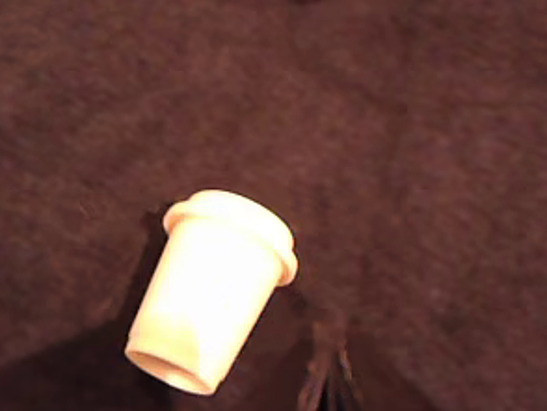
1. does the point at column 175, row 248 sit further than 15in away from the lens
no
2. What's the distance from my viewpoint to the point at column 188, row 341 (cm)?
20.0cm, roughly.
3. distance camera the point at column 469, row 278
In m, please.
Roughly 0.243m.
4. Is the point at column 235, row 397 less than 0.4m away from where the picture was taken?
yes
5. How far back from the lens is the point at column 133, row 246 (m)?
Roughly 0.234m.
